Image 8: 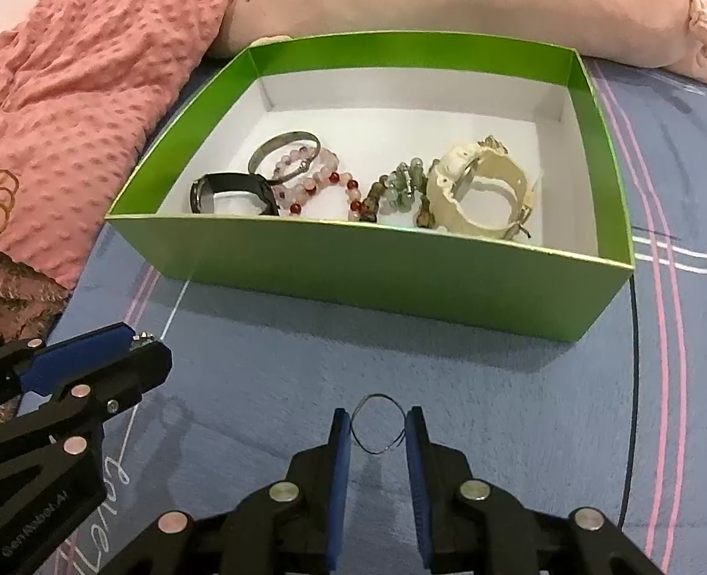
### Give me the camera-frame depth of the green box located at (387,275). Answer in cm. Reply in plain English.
The range from the camera to the green box located at (387,275) is 17.1 cm.

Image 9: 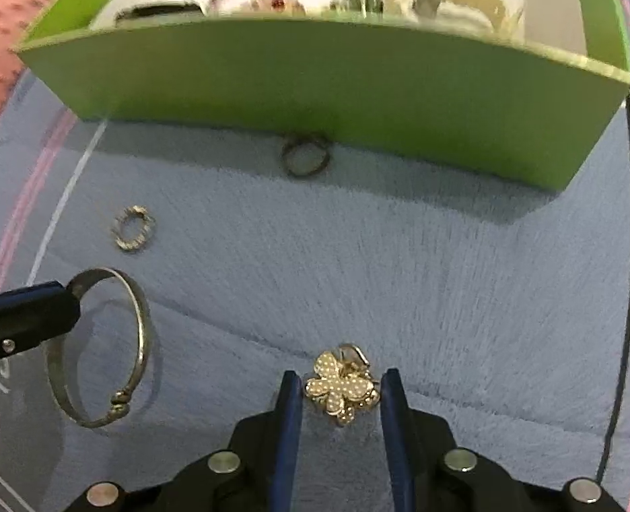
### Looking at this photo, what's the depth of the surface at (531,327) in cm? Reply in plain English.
In this image, the depth of the surface at (531,327) is roughly 14.0 cm.

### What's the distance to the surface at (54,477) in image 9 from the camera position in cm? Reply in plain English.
Measured from the camera, the surface at (54,477) in image 9 is 15.4 cm away.

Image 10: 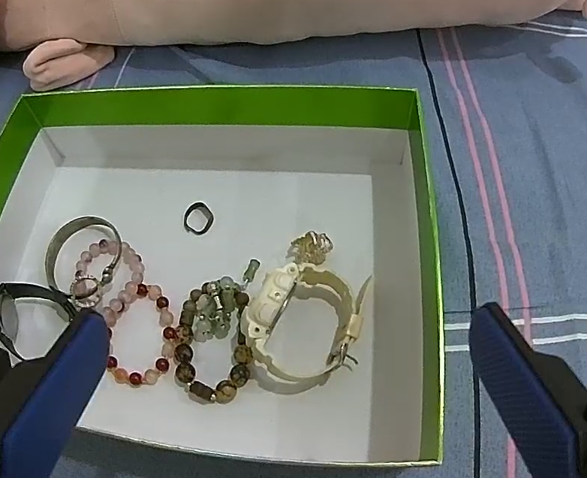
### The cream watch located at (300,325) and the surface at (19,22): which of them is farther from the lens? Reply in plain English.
Given the cream watch located at (300,325) and the surface at (19,22), the farther one from the lens is the surface at (19,22).

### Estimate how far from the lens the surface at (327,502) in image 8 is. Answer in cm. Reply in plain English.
In camera coordinates, the surface at (327,502) in image 8 has a depth of 7.6 cm.

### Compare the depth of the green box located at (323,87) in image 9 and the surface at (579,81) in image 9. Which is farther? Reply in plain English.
Of the green box located at (323,87) in image 9 and the surface at (579,81) in image 9, the camera is farther from the green box located at (323,87) in image 9.

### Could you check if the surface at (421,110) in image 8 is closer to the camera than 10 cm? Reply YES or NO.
NO.

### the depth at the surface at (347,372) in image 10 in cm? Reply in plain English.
The surface at (347,372) in image 10 appears at a camera distance of 25.6 cm.

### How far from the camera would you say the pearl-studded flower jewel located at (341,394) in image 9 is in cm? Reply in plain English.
The picture puts the pearl-studded flower jewel located at (341,394) in image 9 at a depth of 11.6 cm.

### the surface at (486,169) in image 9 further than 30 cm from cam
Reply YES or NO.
NO.

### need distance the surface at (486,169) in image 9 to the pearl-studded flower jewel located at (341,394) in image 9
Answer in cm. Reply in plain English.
A string stretched from the surface at (486,169) in image 9 to the pearl-studded flower jewel located at (341,394) in image 9 would measure 10.9 cm.

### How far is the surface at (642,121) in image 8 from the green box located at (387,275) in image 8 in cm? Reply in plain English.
Between the surface at (642,121) in image 8 and the green box located at (387,275) in image 8, the distance is 31.4 cm.

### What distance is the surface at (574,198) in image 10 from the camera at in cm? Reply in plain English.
Looking through the camera, the surface at (574,198) in image 10 is about 29.8 cm away.

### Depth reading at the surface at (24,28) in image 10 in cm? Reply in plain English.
The estimated depth of the surface at (24,28) in image 10 from the camera is 36.6 cm.

